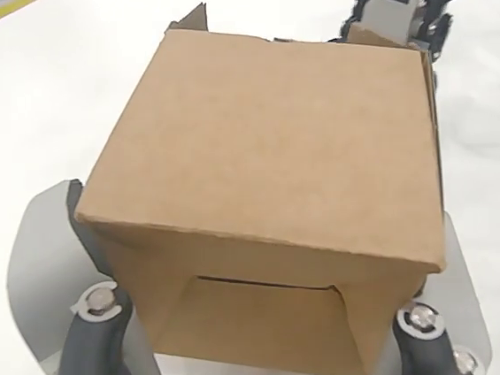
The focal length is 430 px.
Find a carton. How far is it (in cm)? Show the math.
Pixel: (267, 153)
Edges: (84, 186), (443, 220)
Apparent size = √((443 − 84)² + (220 − 186)²) = 361 px
Physical size ≈ 8.2 cm
Depth = focal length × physical size ÷ apparent size = 430 × 8.2 ÷ 361 = 9.8 cm
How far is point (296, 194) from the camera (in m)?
0.097
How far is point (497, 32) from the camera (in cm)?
43.7
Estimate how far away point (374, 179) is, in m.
0.101
